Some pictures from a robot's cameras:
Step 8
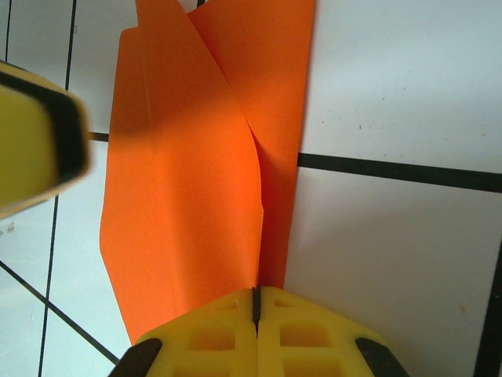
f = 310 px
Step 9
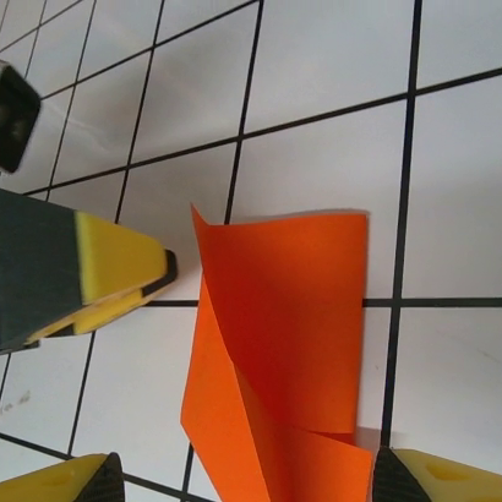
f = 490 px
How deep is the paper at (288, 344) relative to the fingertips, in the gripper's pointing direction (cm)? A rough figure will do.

The axial distance from the jaws to the paper at (288, 344) is 12 cm.

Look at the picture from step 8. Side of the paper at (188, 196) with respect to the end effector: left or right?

For alignment with the paper at (188, 196), the direction of travel is left.

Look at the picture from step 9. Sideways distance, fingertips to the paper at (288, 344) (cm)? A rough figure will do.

The arm's lateral step to align the jaws with the paper at (288, 344) is 2 cm to the right.

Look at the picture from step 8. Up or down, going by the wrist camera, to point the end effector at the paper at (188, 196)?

In my own camera frame, to point at the paper at (188, 196) I have to go up.

